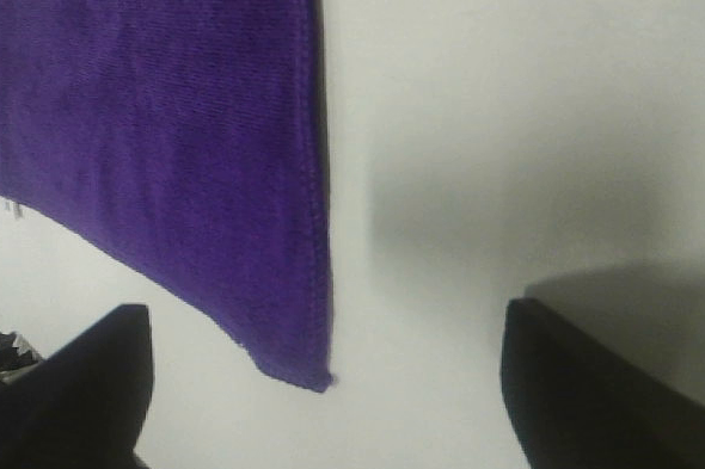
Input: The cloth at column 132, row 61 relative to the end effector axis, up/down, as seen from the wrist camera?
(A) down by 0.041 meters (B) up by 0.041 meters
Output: B
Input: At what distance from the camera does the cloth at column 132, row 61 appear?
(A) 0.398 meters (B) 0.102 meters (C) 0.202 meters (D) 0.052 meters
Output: C
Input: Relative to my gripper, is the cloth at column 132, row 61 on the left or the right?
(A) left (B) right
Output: A
